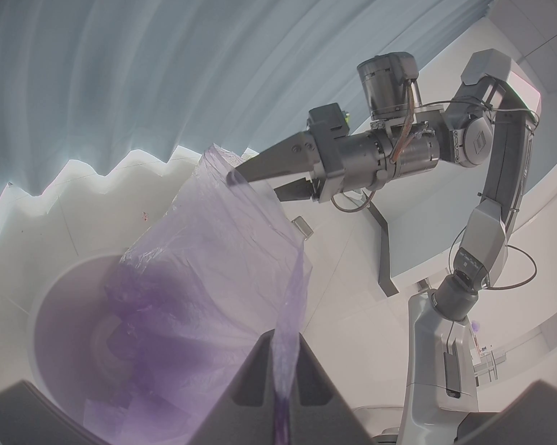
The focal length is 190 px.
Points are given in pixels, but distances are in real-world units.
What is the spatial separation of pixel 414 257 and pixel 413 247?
0.14 meters

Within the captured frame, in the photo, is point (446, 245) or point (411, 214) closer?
point (446, 245)

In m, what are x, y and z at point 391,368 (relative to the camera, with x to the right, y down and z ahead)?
(0.604, 0.761, 0.726)

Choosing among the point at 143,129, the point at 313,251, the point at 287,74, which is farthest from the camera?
the point at 313,251

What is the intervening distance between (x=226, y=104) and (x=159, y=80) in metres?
0.27

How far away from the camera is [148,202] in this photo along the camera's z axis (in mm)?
496

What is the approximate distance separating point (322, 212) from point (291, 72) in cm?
81.1

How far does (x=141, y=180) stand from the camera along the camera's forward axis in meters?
0.52

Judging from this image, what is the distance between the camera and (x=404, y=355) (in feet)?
2.79

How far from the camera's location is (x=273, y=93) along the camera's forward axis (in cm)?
70.1

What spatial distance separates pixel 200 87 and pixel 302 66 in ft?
1.40

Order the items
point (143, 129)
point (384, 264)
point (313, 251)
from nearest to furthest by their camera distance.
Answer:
point (143, 129) < point (313, 251) < point (384, 264)

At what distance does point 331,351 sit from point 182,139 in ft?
3.22

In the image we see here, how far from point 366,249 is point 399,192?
3.283ft

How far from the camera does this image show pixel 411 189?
5.784ft

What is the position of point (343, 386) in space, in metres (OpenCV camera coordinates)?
(0.248, 0.610, 0.528)

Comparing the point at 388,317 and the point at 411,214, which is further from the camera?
the point at 411,214

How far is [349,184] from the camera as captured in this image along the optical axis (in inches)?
8.10

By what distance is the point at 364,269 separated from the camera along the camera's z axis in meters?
1.12

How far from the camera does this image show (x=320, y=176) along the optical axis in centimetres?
19.2

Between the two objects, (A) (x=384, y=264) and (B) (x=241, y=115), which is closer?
(B) (x=241, y=115)

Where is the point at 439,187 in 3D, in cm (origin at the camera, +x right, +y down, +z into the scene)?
(169.4, -39.6, 159.8)

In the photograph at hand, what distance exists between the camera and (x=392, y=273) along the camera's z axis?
3.688ft
